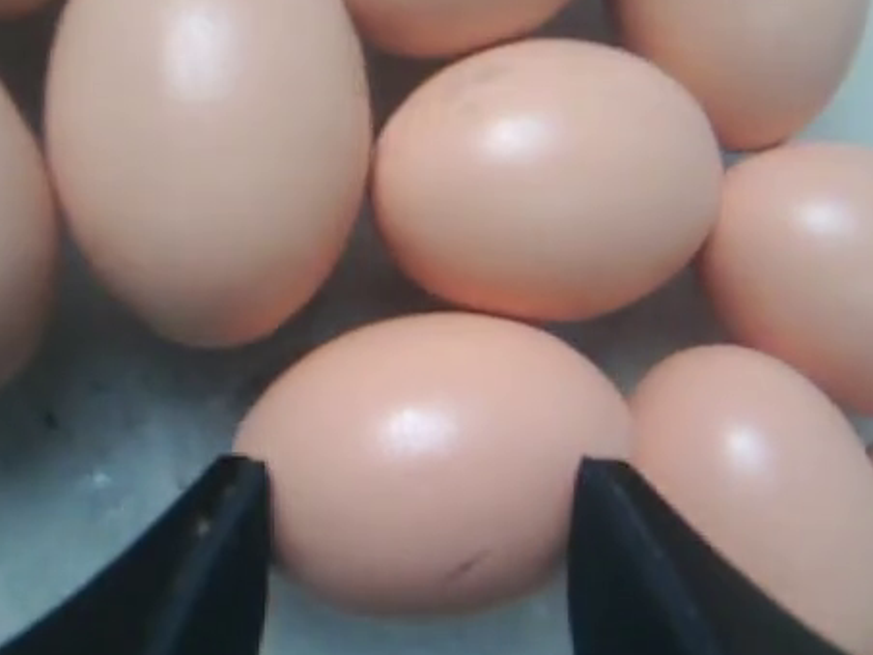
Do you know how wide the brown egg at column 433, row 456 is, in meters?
Approximately 0.048 m.
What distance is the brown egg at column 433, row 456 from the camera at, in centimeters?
Approximately 11.2 cm.
